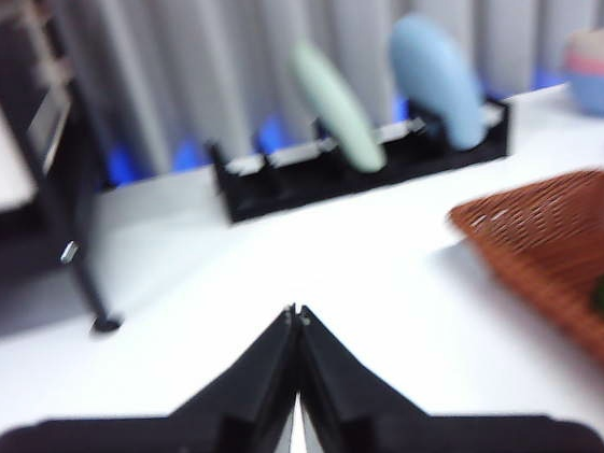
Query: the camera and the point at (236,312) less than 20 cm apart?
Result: No
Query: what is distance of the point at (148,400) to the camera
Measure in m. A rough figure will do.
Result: 0.38
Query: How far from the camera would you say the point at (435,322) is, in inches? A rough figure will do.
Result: 16
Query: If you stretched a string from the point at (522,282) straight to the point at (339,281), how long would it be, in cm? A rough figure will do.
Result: 18
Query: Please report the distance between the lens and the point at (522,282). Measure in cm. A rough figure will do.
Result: 36
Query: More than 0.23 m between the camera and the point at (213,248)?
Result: Yes
